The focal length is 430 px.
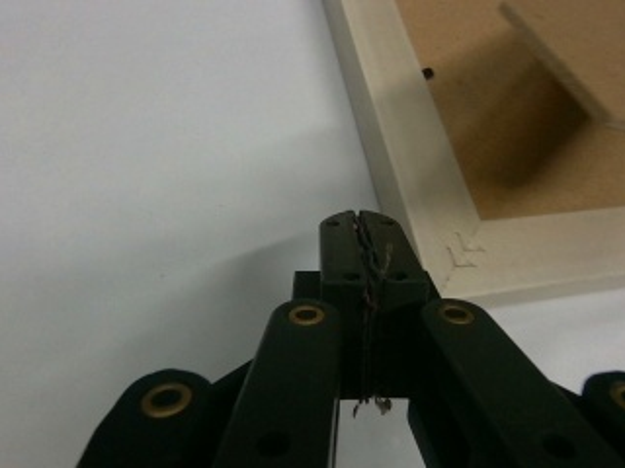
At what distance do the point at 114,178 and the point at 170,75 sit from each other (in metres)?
0.050

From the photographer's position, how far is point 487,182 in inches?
6.09

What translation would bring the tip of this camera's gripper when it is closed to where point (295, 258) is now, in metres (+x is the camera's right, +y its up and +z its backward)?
(-0.016, -0.006, -0.024)

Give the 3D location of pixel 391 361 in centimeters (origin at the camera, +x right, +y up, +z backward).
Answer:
(1.5, -2.4, -8.0)

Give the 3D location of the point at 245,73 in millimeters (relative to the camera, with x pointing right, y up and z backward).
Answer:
(-27, 64, -168)

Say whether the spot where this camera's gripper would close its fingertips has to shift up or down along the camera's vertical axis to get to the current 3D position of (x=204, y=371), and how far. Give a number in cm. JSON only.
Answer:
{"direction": "down", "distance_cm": 3.6}

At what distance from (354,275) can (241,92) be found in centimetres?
10.8

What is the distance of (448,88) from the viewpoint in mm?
173

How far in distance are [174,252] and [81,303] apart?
0.096ft

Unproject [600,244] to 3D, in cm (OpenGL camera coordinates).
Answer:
(10.2, -0.4, -14.9)

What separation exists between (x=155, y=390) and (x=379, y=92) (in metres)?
0.141

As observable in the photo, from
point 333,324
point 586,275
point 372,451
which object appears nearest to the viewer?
point 333,324

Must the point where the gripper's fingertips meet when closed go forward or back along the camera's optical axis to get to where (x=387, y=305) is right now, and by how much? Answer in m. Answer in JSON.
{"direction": "back", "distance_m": 0.032}

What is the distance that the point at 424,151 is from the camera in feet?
0.516

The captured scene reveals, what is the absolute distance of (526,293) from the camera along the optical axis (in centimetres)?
13.8

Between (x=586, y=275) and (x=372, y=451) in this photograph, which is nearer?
(x=372, y=451)

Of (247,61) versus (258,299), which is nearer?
(258,299)

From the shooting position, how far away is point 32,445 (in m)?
0.104

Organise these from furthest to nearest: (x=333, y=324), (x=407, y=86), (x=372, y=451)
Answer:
1. (x=407, y=86)
2. (x=372, y=451)
3. (x=333, y=324)

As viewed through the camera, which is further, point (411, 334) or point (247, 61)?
point (247, 61)

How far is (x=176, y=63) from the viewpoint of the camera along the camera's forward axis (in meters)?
0.166

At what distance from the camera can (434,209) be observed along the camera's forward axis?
14.6cm

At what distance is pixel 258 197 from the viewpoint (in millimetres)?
143

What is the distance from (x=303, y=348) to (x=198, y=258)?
0.074 meters

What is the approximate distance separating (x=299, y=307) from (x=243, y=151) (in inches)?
3.49

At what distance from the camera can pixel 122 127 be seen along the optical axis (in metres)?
0.150

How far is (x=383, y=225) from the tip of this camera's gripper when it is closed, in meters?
0.013
